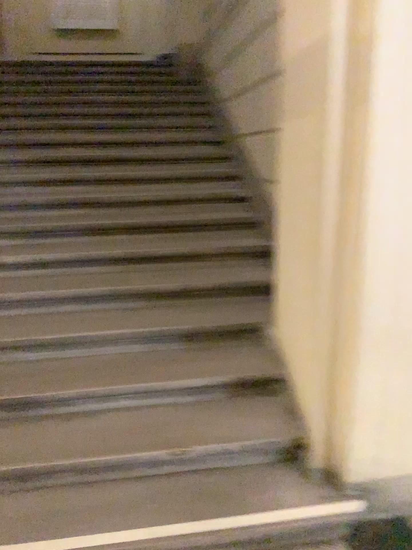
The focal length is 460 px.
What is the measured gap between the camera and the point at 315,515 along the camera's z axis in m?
1.71

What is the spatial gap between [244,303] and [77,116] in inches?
118

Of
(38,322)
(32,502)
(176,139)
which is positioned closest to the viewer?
(32,502)

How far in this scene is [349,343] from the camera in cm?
166

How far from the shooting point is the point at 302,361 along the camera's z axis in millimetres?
1838

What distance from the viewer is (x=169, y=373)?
2205 mm

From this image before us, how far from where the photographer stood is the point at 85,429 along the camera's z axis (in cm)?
199

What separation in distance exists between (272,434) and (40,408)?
105 centimetres

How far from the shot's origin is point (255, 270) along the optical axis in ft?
9.05

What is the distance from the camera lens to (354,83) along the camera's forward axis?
1.49m

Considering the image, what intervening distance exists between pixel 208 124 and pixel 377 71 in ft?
10.1

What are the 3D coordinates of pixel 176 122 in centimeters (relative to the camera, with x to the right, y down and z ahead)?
(-30, -145, 442)

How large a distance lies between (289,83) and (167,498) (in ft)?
5.51

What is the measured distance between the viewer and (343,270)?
163 cm

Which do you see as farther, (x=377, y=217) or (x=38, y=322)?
(x=38, y=322)

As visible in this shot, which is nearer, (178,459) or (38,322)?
(178,459)

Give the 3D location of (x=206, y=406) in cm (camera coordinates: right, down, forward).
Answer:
(0, 63, 217)

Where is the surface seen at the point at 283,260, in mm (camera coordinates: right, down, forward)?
(334, -59, 2008)

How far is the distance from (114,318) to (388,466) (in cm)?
148

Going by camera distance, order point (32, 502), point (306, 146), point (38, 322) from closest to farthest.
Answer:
point (306, 146) < point (32, 502) < point (38, 322)

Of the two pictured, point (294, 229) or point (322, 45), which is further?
point (294, 229)

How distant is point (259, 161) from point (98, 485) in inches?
83.7

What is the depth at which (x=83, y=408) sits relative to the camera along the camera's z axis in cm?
212
